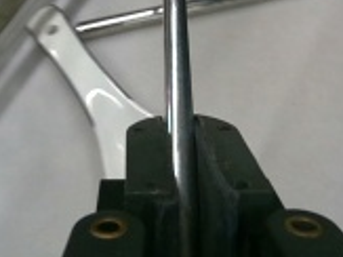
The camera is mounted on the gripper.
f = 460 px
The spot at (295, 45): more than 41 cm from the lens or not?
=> no
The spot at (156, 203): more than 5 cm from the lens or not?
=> yes
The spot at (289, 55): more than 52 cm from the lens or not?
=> no
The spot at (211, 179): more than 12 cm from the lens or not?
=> no
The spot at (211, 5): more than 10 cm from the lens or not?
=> yes
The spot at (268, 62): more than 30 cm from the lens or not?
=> no
